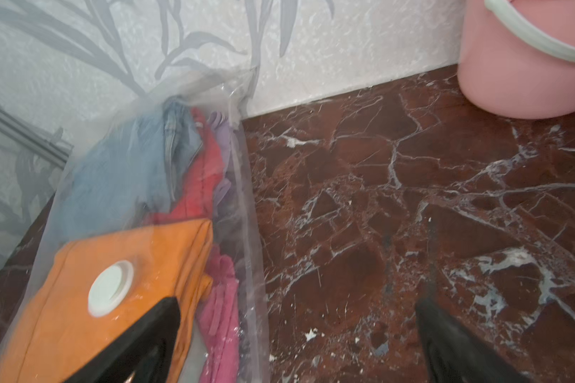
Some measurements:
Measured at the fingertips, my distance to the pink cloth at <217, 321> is 24.7cm.
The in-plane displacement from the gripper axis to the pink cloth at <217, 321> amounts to 9.4cm to the left and 19.4cm down.
